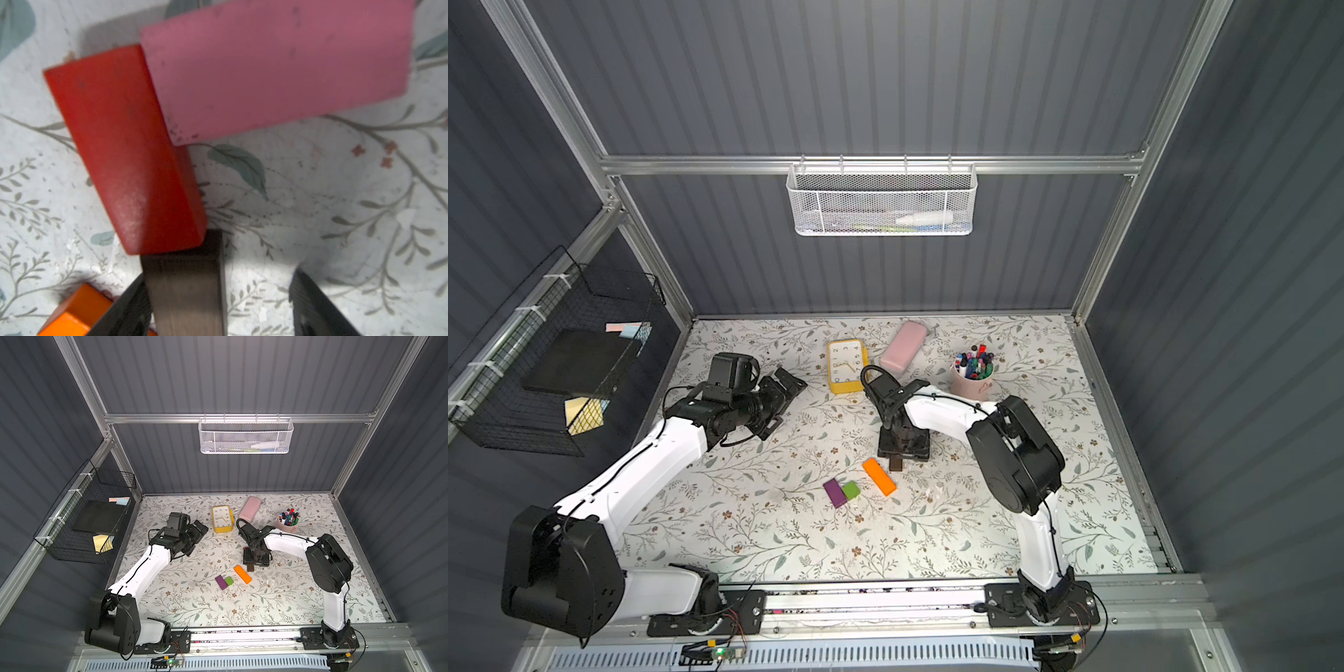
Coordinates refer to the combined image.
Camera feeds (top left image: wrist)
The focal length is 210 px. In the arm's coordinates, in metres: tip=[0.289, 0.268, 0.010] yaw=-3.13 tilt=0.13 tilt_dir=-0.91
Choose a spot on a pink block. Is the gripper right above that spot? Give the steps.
Pink block: at (279, 61)
Where the gripper would land: (227, 284)
Gap right in the image: about 0.013 m
Gap up in the image: about 0.084 m
Image right, in the arm's axes = (cos(yaw), sin(yaw)) = (cos(-3.13), sin(-3.13)) = (-1.000, -0.012)
Image up, in the arm's axes = (-sin(yaw), cos(yaw)) = (0.012, -1.000)
Move = gap right * image right + gap up * image up = 0.013 * (-1.000, -0.012) + 0.084 * (0.012, -1.000) = (-0.012, -0.084) m
New position = tip + move = (0.289, 0.268) + (-0.012, -0.084) = (0.277, 0.184) m
Length of the move = sqrt((-0.012)^2 + (-0.084)^2) = 0.085 m
Lined up (within 0.02 m)? 0.085 >= 0.02, so no
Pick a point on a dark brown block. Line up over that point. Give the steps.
Dark brown block: at (190, 302)
Where the gripper would land: (227, 284)
Gap right in the image: about -0.013 m
Gap up in the image: about 0.005 m, ignoring height (the point only appears below the landing spot because of the viewpoint)
Image right, in the arm's axes = (cos(yaw), sin(yaw)) = (cos(-3.13), sin(-3.13)) = (-1.000, -0.012)
Image up, in the arm's axes = (-sin(yaw), cos(yaw)) = (0.012, -1.000)
Move = gap right * image right + gap up * image up = -0.013 * (-1.000, -0.012) + 0.005 * (0.012, -1.000) = (0.013, -0.005) m
New position = tip + move = (0.289, 0.268) + (0.013, -0.005) = (0.302, 0.263) m
Length of the move = sqrt(0.013^2 + (-0.005)^2) = 0.014 m
Already lined up (within 0.02 m)? 0.014 < 0.02, so yes
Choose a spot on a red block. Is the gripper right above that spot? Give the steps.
Red block: at (127, 150)
Where the gripper would land: (227, 284)
Gap right in the image: about -0.028 m
Gap up in the image: about 0.061 m
Image right, in the arm's axes = (cos(yaw), sin(yaw)) = (cos(-3.13), sin(-3.13)) = (-1.000, -0.012)
Image up, in the arm's axes = (-sin(yaw), cos(yaw)) = (0.012, -1.000)
Move = gap right * image right + gap up * image up = -0.028 * (-1.000, -0.012) + 0.061 * (0.012, -1.000) = (0.029, -0.061) m
New position = tip + move = (0.289, 0.268) + (0.029, -0.061) = (0.318, 0.207) m
Length of the move = sqrt(0.029^2 + (-0.061)^2) = 0.068 m
Lined up (within 0.02 m)? 0.068 >= 0.02, so no
